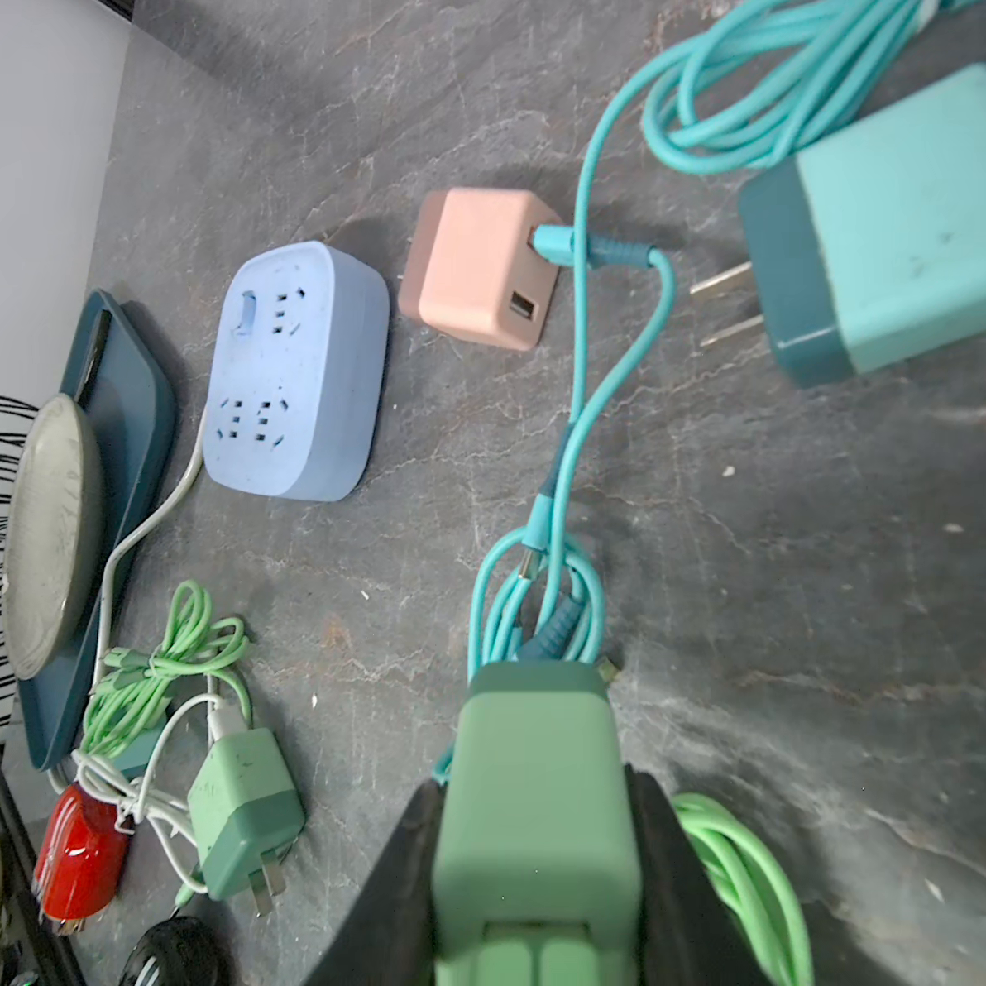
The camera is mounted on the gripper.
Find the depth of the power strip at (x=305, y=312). 21.6 cm.
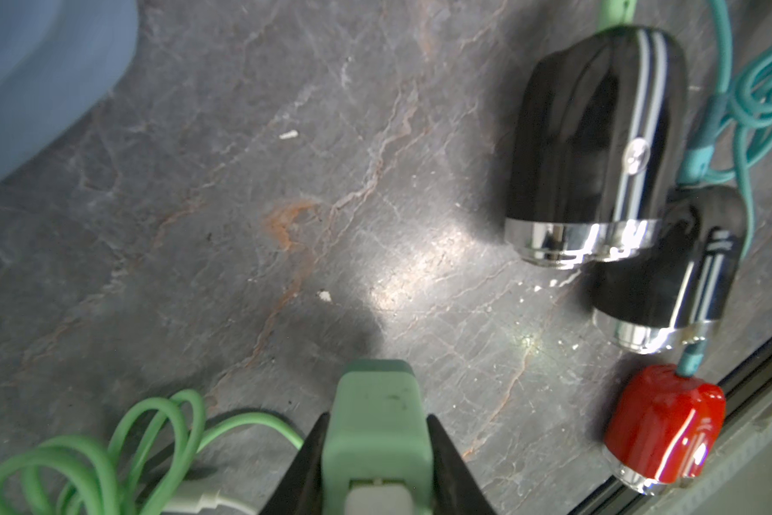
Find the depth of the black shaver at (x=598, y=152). 8.6 cm.
